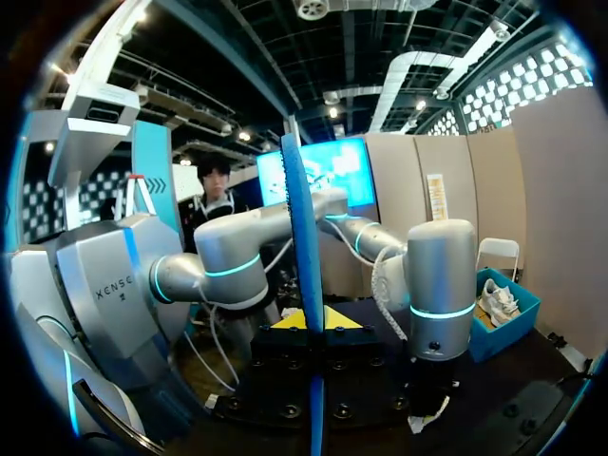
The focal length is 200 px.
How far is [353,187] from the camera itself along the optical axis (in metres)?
1.805

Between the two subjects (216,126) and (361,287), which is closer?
(361,287)

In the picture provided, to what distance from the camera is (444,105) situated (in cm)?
420.1

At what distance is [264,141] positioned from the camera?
6006 mm

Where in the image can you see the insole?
[304,237]

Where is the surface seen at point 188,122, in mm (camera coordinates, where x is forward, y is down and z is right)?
(3722, -2839, -3280)

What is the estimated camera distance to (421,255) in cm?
21.4

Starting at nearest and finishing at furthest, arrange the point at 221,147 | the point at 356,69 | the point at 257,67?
1. the point at 257,67
2. the point at 356,69
3. the point at 221,147

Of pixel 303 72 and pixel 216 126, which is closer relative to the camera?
pixel 303 72

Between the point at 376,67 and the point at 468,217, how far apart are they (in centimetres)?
407.3

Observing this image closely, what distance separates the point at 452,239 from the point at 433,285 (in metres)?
0.057

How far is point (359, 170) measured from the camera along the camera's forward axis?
176.8 centimetres

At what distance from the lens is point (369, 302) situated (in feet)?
3.158

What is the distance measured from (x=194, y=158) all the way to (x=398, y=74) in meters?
5.953

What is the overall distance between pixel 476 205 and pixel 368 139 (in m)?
1.645

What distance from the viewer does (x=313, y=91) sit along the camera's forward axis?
175.21 inches

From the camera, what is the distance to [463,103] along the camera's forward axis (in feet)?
12.060

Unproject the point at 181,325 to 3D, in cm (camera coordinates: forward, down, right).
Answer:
(43.5, 26.4, -39.1)
